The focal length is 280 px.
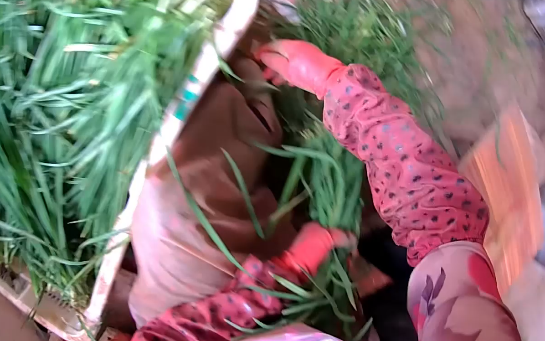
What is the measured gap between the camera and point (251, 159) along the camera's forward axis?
1.546 ft

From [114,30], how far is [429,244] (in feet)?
1.43

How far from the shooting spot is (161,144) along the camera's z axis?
1.037 feet

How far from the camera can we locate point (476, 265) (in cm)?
19.9

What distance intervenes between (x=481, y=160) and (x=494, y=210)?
15.3cm

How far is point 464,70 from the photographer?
2.469ft

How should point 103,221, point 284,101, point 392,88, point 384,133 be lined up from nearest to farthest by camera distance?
point 384,133, point 103,221, point 284,101, point 392,88

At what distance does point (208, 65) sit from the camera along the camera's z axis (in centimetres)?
30.8

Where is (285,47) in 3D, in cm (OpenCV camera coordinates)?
(1.8, -17.1, 36.1)

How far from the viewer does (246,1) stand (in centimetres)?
30.0

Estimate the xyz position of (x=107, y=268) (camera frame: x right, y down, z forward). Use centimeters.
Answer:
(-24.2, 13.7, 33.8)

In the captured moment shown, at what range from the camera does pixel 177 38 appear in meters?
0.27

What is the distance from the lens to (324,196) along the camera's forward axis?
1.458 feet

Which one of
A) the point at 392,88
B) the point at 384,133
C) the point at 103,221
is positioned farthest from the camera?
the point at 392,88

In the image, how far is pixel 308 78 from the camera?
1.122 feet

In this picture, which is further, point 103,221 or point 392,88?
point 392,88

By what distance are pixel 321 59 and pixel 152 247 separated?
1.005ft

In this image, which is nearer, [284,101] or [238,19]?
[238,19]

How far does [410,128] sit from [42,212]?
50.9 centimetres

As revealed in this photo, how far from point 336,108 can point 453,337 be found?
27.3 centimetres

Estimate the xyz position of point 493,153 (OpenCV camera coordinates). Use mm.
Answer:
(495, -51, 483)

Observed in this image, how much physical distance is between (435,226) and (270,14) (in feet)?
1.98

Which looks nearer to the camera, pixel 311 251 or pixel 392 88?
pixel 311 251
